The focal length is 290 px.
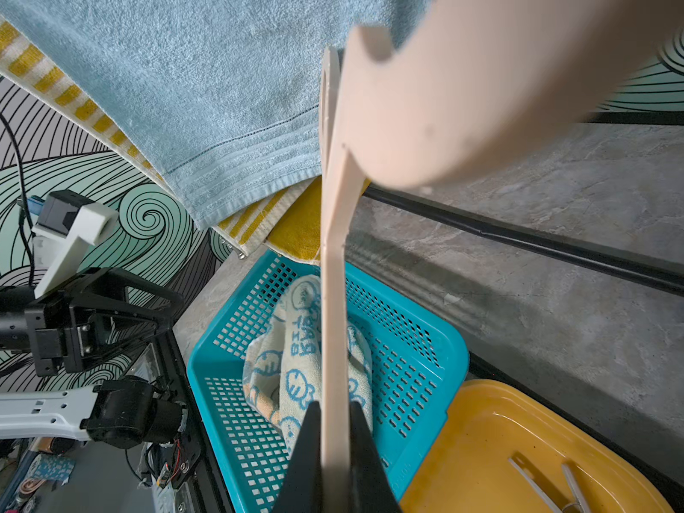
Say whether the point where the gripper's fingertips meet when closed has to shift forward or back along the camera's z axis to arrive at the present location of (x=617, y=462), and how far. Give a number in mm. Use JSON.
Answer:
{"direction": "forward", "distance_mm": 117}

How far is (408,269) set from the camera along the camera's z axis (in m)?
0.45

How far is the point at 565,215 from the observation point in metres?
0.38

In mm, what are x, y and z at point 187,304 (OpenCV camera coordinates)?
(-430, 124, 783)

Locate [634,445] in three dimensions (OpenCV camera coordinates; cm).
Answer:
(24.9, 15.1, 25.9)

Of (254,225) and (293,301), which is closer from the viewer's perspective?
(254,225)

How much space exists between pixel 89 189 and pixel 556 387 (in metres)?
0.83

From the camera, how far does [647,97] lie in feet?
1.29

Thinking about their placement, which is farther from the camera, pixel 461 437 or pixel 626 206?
pixel 626 206

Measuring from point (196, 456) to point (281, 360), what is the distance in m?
0.23

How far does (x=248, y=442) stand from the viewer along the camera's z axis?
1.193 ft

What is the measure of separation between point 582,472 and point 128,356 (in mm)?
894

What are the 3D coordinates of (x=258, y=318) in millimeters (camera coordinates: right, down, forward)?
(-148, 103, 506)

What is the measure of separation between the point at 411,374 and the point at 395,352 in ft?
0.12

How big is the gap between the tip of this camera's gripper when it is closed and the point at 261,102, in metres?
0.24

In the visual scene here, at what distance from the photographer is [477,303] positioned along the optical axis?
1.245 feet

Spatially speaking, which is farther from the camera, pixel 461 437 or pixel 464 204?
pixel 464 204

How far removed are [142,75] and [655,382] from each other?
0.52m

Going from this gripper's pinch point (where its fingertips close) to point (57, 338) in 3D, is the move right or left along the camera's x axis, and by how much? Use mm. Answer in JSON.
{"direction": "left", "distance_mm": 239}

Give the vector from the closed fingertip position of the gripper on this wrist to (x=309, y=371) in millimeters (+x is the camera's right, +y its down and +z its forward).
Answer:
(-40, 92, 284)

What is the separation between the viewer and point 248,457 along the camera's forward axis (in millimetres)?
341

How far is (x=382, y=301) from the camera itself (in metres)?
0.34

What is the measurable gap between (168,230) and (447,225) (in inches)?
25.45

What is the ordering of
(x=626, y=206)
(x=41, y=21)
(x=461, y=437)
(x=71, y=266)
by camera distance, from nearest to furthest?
(x=41, y=21)
(x=71, y=266)
(x=461, y=437)
(x=626, y=206)

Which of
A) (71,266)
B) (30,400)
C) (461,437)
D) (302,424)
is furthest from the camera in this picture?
(30,400)

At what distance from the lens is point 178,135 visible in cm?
27.4

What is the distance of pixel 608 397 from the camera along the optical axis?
0.921 ft
